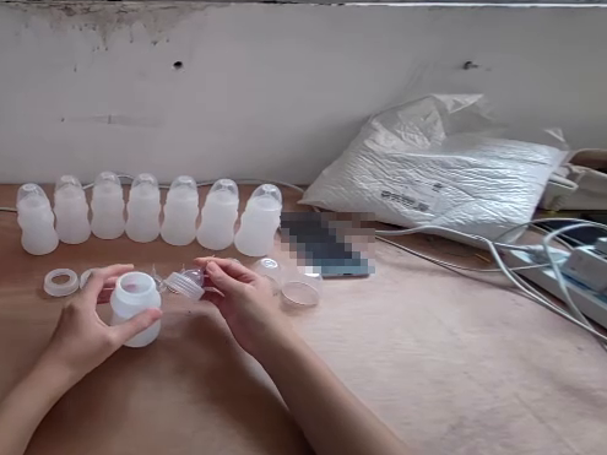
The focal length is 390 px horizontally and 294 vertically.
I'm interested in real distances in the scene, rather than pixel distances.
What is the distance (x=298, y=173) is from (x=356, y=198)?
137 mm

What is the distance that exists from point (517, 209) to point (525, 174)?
0.087 meters

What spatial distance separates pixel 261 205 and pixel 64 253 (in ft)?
0.951

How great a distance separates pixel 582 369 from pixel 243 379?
1.104 ft

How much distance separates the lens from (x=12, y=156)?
0.548m

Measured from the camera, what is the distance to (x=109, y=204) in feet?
1.620

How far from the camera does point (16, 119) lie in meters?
0.506

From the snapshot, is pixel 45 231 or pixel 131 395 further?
pixel 45 231

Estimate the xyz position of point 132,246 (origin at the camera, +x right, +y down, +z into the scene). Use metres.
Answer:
(-0.232, 0.048, 0.550)

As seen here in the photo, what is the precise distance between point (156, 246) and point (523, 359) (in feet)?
1.340

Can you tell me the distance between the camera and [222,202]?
0.535 m

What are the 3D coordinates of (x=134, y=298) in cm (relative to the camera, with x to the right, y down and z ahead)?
(-15.0, 9.5, 36.8)

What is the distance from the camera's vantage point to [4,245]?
472mm

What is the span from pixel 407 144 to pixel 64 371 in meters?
0.704

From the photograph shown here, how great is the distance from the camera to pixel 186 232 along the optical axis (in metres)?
0.565

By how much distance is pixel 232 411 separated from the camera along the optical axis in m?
0.407

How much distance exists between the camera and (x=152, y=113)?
0.594 m

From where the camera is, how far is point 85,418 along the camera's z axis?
0.350m

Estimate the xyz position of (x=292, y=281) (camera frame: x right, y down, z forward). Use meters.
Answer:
(-0.018, 0.089, 0.565)
